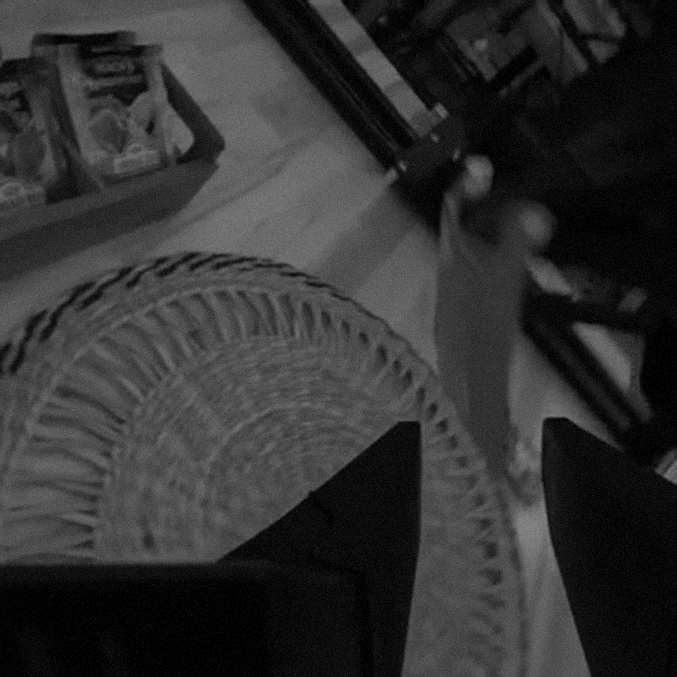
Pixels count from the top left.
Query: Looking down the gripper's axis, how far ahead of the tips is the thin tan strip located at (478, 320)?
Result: Around 6.6 cm to go.
